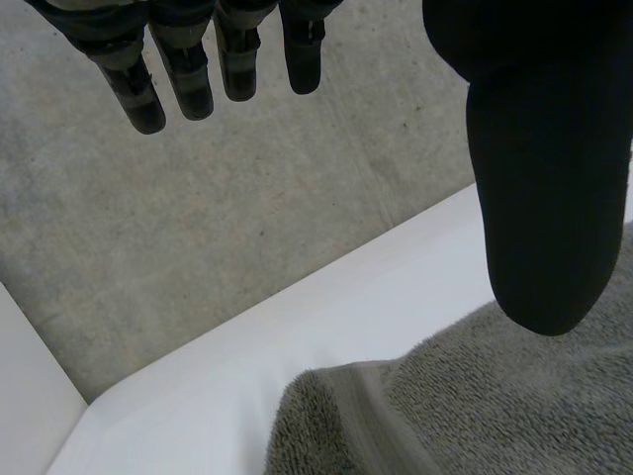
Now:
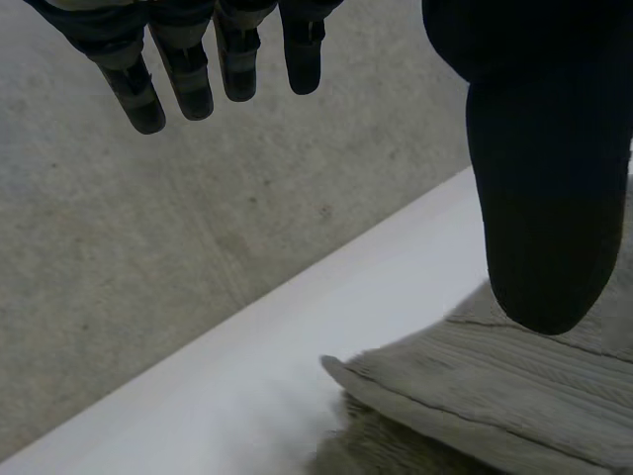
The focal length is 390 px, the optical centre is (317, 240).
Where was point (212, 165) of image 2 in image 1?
[369, 90]
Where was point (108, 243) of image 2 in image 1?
[280, 161]
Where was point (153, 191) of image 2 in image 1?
[318, 114]
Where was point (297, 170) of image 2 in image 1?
[447, 96]
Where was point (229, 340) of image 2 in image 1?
[387, 252]
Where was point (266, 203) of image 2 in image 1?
[416, 129]
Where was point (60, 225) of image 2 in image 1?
[244, 143]
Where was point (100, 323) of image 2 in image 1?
[273, 231]
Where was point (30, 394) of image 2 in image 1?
[222, 284]
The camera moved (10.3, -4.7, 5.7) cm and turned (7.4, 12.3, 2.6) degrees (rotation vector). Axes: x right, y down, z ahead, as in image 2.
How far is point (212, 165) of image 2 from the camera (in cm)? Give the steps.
Match in image 1: (369, 90)
Lens distortion: small
Without the rotation = (369, 90) rotated by (-7.4, -12.3, -2.6) degrees = (279, 146)
Disparity in x = 279 − 212 = 67 px
Pixels from centre = 279 − 317 = -38 px
Depth = (focal length × move right − pixels from centre × move ahead) ÷ disparity = (390 × 10.3 − (-38) × 5.7) ÷ 67 = (4017 − (-216.6)) ÷ 67 = 4233.6 ÷ 67 = 63.2 cm
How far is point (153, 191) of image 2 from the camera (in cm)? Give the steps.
Match in image 1: (318, 114)
Lens distortion: small
Without the rotation = (318, 114) rotated by (-7.4, -12.3, -2.6) degrees = (230, 168)
Disparity in x = 230 − 153 = 77 px
Pixels from centre = 230 − 317 = -87 px
Depth = (focal length × move right − pixels from centre × move ahead) ÷ disparity = (390 × 10.3 − (-87) × 5.7) ÷ 77 = (4017 − (-495.9)) ÷ 77 = 4512.9 ÷ 77 = 58.6 cm
